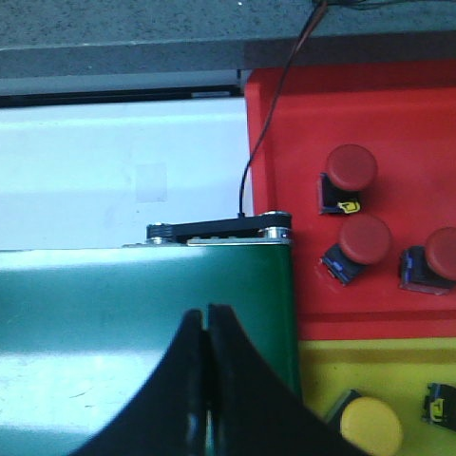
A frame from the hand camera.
> Suppose the red button near <351, 170> gets flicked horizontally so it leaves the picture as soon as possible. Does it go right or left? Return JSON.
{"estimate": "right"}
> The red tray near <432, 119> sits toward which compass direction, west or east, if this photo was taken with the camera level and looking south? Return JSON.
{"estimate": "west"}
